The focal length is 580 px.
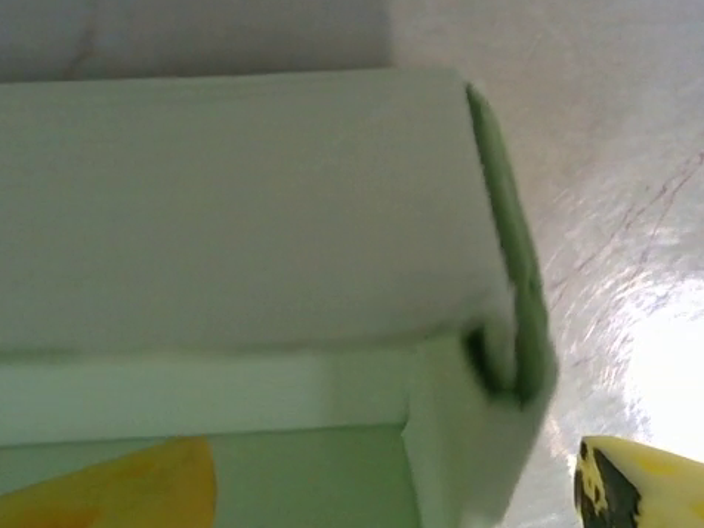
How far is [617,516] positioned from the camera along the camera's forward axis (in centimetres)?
7.7

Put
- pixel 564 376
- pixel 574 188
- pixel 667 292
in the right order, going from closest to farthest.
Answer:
pixel 574 188 < pixel 667 292 < pixel 564 376

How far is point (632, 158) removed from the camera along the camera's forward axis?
0.082 metres

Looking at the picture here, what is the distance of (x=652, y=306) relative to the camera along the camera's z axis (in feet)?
0.366

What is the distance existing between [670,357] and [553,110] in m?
0.080

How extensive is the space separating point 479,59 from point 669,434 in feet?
0.454

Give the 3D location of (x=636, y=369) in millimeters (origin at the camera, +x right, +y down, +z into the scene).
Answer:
(66, 24, 131)

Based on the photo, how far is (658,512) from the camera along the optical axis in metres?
0.066

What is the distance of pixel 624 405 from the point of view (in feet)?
0.478

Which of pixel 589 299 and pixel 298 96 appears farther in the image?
pixel 589 299

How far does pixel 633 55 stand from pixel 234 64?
4.9cm

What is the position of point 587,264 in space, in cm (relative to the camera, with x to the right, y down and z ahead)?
(4.2, 0.0, 10.1)

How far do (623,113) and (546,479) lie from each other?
0.144m

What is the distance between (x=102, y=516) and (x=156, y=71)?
0.174ft

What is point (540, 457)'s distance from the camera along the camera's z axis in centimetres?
17.0

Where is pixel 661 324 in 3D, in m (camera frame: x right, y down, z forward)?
(0.064, 0.013, 0.117)

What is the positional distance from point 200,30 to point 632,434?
15.3cm

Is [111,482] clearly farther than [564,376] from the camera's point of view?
No

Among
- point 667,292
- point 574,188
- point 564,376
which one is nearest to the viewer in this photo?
point 574,188

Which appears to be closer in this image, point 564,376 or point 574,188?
point 574,188

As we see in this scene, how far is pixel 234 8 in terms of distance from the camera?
6.4 centimetres

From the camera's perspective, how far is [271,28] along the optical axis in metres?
0.066

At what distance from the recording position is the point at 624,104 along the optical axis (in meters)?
0.075
